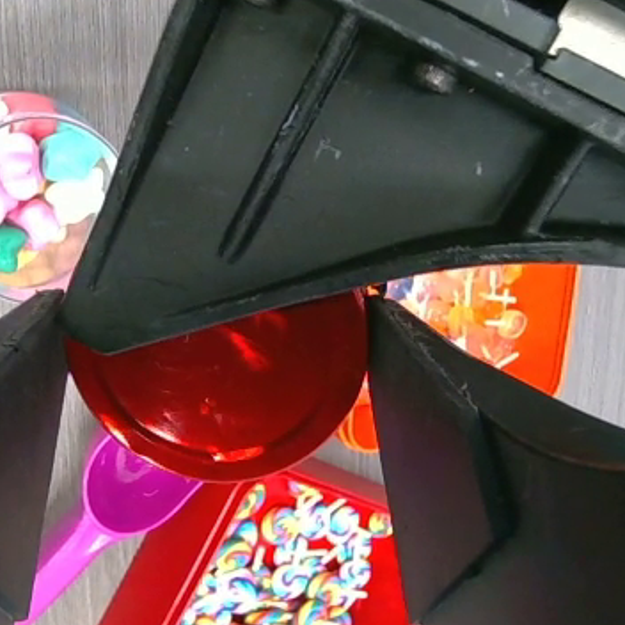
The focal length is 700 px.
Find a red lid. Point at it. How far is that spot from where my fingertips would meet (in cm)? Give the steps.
Where the fingertips would meet: at (220, 312), depth ≈ 14.9 cm
Red lid: at (228, 402), depth ≈ 13.9 cm
Forward = object depth - fingertip depth = 13.9 - 14.9 = -1.0 cm
Right of the fingertips ≈ 0.2 cm
Down from the fingertips ≈ 1.7 cm
Distance = √(forward² + right² + down²) = √((-1.0)² + 0.2² + 1.7²) = 2.0 cm
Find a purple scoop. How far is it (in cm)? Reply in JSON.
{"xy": [130, 496], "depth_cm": 36.4}
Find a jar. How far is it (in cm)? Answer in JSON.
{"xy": [7, 174], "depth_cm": 25.1}
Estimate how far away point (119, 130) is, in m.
0.36
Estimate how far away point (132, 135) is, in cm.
11.3
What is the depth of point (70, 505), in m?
0.38
